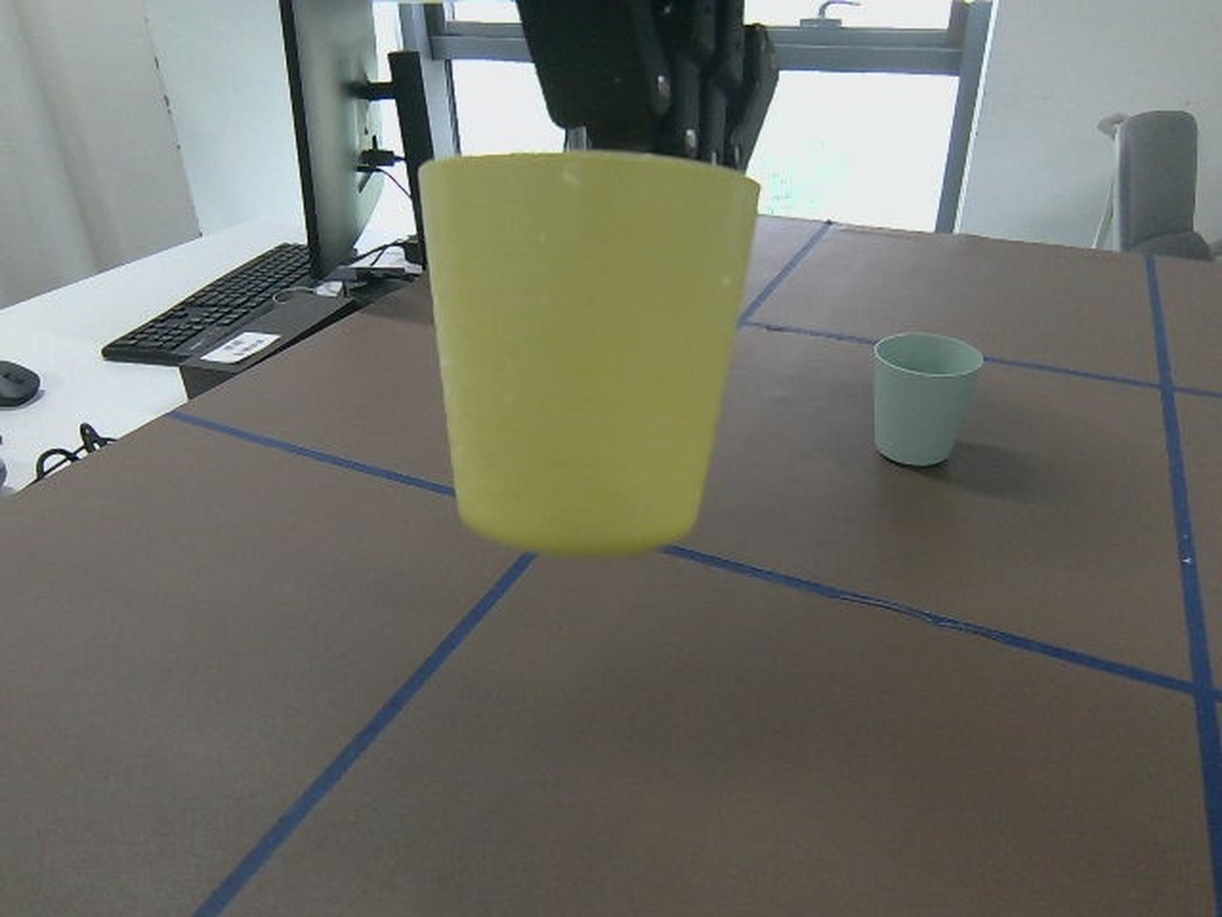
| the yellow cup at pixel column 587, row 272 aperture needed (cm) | 6.0 |
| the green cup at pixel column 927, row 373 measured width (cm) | 6.7 |
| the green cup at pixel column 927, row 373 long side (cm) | 10.2 |
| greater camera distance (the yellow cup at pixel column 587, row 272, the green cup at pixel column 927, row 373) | green cup |
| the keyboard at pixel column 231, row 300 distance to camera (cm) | 124.5 |
